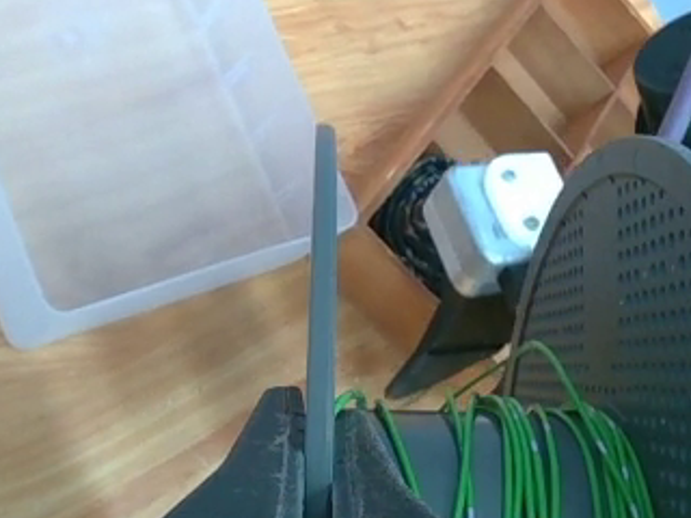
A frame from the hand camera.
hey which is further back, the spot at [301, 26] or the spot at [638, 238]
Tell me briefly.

My answer is the spot at [301, 26].

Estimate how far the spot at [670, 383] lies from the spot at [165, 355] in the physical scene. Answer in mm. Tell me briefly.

Best guess: 327 mm.

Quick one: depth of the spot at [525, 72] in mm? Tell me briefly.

It's about 669 mm away.

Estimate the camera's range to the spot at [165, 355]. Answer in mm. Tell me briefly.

Depth: 451 mm.

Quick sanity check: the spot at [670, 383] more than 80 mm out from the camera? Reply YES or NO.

YES

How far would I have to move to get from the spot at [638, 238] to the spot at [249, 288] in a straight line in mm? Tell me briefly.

Close to 334 mm.

